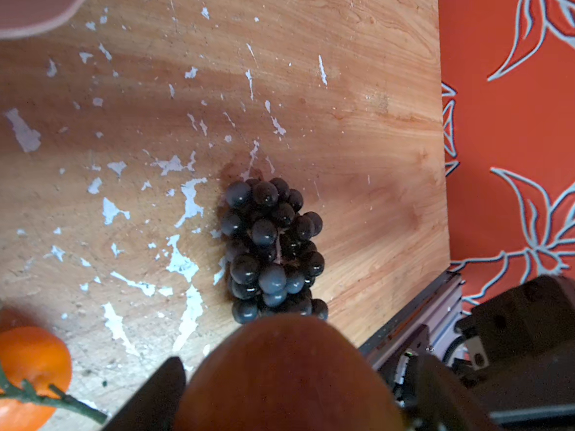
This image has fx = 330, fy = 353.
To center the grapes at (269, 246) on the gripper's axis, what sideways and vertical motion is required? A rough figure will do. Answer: left by 19 millimetres, down by 51 millimetres
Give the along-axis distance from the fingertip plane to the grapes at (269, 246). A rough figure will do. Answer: 124 millimetres
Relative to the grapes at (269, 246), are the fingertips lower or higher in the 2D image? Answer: lower
